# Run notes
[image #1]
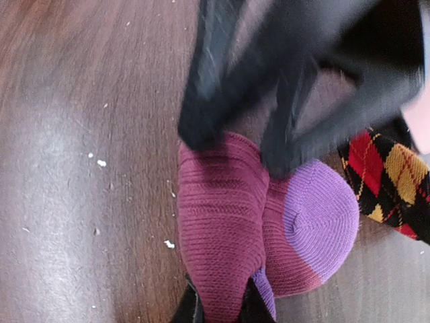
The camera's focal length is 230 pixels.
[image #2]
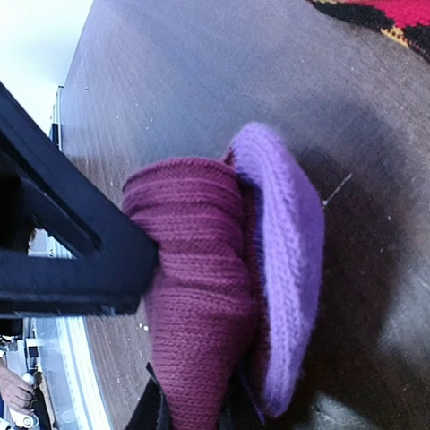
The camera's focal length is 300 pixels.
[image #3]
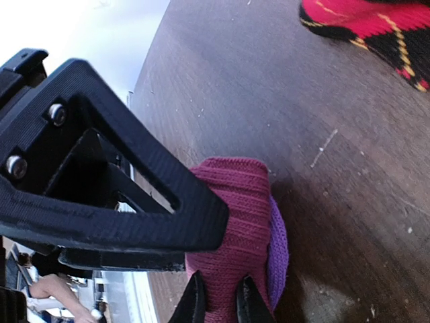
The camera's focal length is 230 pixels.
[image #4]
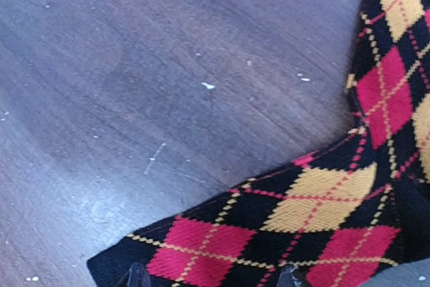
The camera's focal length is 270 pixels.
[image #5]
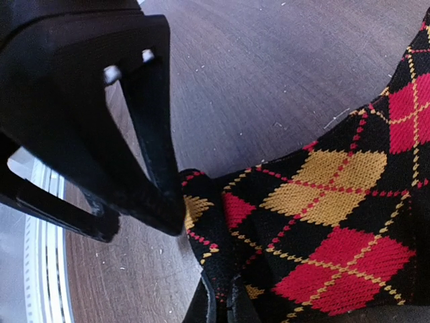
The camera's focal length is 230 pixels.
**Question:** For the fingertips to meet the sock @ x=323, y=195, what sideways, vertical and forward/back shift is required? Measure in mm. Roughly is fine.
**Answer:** 41 right, 39 up and 11 forward

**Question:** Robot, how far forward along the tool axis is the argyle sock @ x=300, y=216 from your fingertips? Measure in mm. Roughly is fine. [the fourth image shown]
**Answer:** 25

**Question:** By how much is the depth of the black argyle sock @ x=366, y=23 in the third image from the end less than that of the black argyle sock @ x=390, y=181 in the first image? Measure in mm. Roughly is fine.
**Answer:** 64

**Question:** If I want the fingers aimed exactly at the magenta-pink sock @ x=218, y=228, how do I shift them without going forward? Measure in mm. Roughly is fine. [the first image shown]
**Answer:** 2 left and 35 up

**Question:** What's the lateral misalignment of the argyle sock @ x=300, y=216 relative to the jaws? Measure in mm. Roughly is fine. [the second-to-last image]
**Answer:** 39 right

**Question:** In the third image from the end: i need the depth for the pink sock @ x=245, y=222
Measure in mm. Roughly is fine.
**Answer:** 81

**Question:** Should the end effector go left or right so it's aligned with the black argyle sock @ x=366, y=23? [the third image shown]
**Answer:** right

